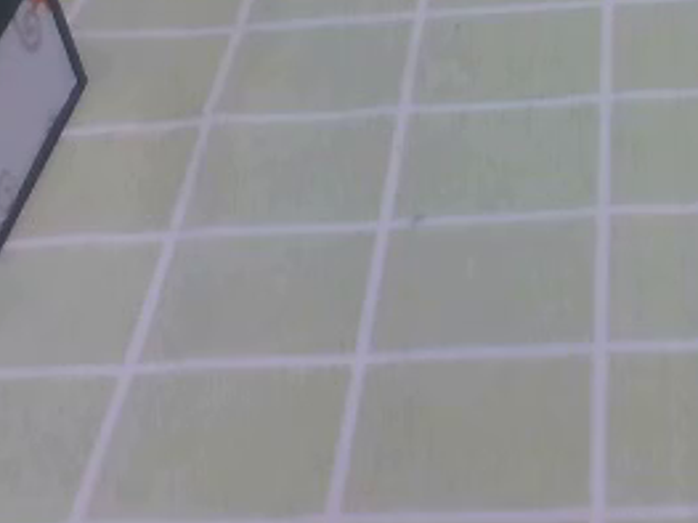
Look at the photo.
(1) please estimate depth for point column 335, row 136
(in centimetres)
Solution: 38
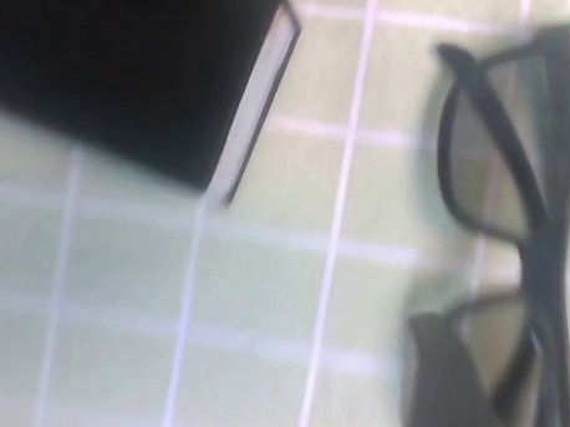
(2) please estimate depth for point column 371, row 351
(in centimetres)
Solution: 26
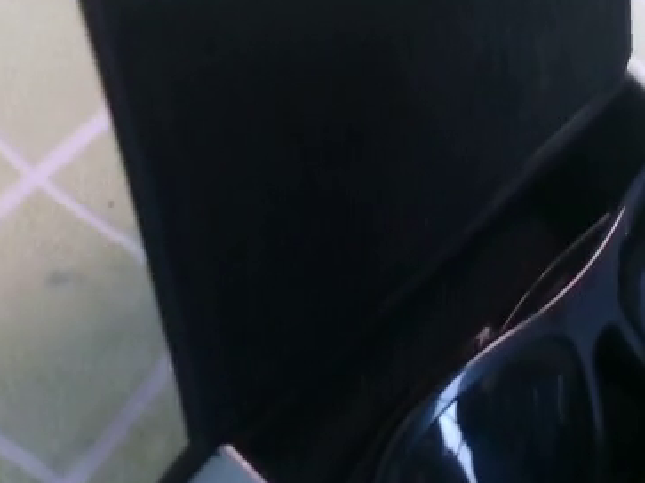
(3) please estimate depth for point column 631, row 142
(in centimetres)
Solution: 24
